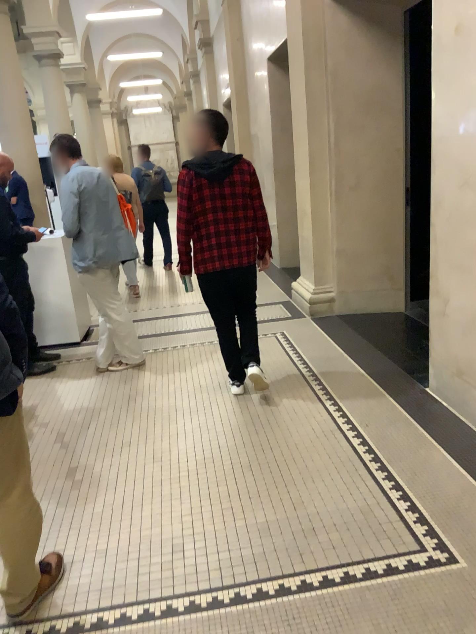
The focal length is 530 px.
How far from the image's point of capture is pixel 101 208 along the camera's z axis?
3.73 m

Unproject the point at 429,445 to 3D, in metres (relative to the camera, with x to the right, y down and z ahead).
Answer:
(0.96, 0.66, 2.68)

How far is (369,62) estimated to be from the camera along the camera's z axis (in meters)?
4.38

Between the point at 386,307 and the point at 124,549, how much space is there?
3.51 metres

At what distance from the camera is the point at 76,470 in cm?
275

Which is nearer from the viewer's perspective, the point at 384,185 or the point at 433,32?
the point at 433,32

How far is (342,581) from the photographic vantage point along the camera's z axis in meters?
1.89

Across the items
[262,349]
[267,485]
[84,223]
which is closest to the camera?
[267,485]

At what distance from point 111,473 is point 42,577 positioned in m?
0.74

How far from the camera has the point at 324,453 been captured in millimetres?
2717

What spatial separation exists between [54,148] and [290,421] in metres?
2.52

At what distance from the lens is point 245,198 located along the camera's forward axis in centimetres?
312

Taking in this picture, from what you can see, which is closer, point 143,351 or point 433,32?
point 433,32

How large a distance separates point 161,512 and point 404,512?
1.05 m

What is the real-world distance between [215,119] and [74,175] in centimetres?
121

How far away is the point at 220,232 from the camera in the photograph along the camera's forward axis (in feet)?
10.2

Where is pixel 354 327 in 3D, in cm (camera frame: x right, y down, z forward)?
(100, 10, 460)

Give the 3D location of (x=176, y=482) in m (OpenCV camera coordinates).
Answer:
(-0.31, 0.82, 2.57)

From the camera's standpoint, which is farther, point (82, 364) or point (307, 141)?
point (307, 141)

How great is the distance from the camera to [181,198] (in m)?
3.10

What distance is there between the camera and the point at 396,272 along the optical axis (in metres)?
4.91

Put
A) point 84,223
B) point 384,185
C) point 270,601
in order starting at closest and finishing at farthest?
point 270,601 < point 84,223 < point 384,185

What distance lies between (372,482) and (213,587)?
0.90m
